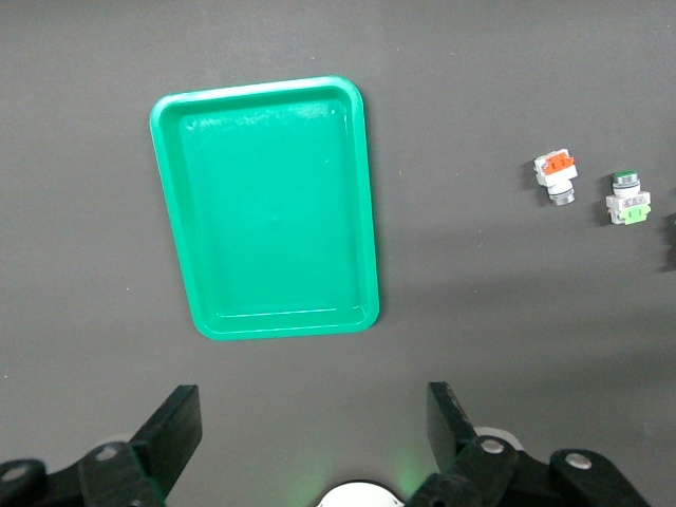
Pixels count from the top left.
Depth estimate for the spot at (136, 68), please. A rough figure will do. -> Its depth is about 0.51 m.
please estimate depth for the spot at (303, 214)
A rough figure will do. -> Looks like 0.55 m.
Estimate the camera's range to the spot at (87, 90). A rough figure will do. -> Maybe 0.52 m.
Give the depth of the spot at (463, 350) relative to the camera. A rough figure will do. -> It's roughly 0.60 m from the lens.
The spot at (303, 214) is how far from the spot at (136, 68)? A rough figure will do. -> roughly 0.28 m
